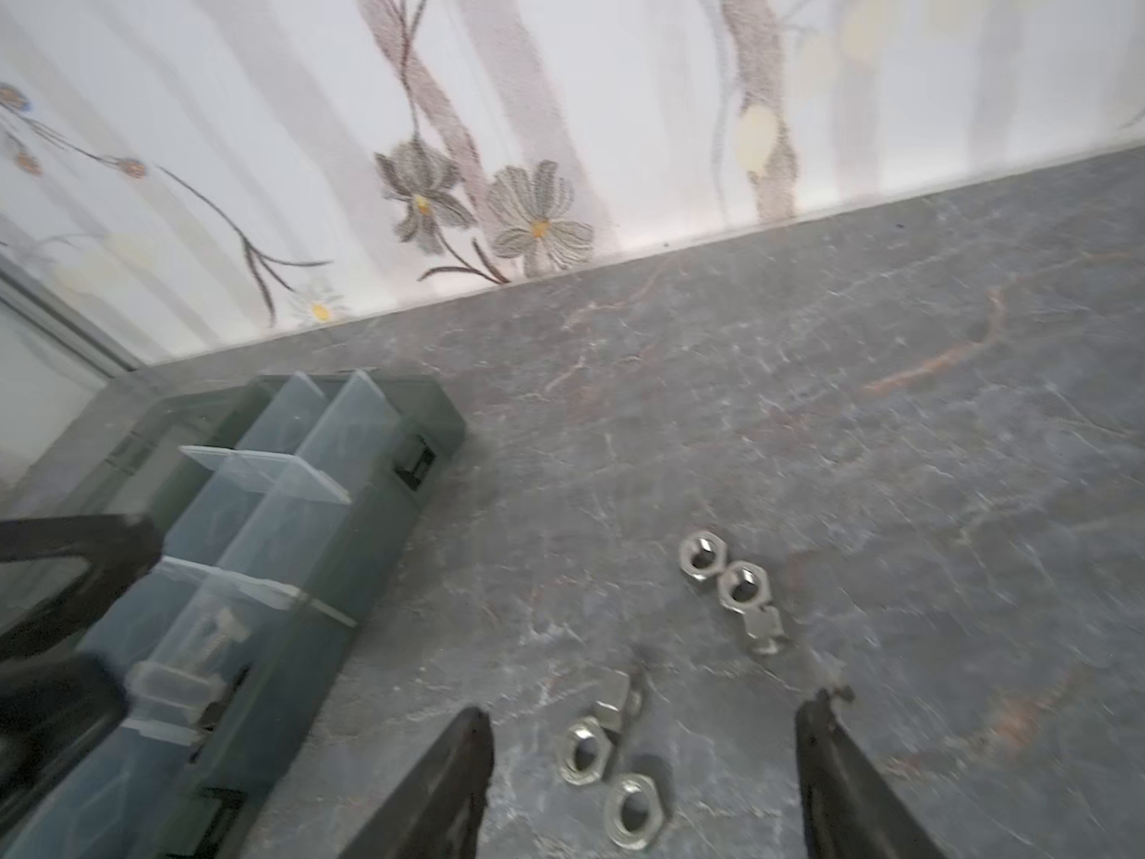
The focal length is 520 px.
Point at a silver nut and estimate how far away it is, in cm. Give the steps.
Position in the image: (635, 785)
Opposite edges: (606, 802), (663, 821)
Size in pixels = √((663 − 606)² + (821 − 802)²) = 60 px
Real size ≈ 2.5 cm
Distance from the camera = focal length × real size ÷ size in pixels = 520 × 2.5 ÷ 60 = 21.7 cm
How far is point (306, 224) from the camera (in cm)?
50.6
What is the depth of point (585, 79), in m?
0.387
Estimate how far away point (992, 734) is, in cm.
20.0
